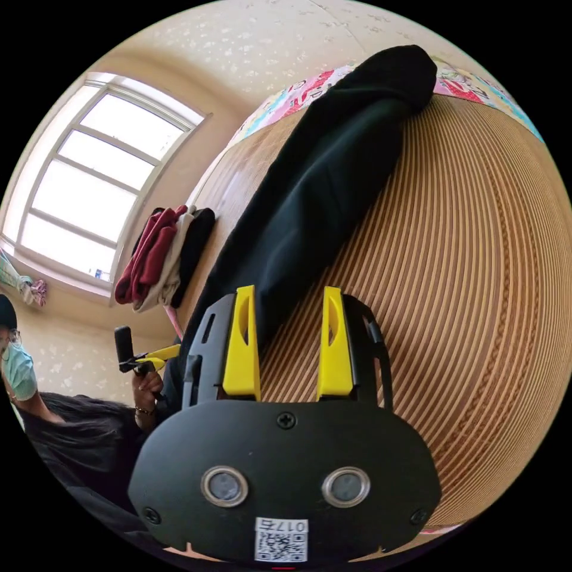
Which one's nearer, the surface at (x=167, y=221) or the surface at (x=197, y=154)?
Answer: surface at (x=167, y=221)
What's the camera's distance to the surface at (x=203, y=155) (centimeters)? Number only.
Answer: 111.4
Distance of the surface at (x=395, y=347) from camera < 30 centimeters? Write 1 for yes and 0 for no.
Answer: 1
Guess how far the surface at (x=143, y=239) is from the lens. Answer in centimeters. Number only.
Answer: 37.8
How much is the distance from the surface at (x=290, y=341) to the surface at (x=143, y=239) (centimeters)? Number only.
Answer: 51.2
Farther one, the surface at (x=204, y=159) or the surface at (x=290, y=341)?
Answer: surface at (x=204, y=159)
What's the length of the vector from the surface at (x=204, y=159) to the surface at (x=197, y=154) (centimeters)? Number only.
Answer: 8.9
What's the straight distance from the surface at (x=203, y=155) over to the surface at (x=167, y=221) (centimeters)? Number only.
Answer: 136.1
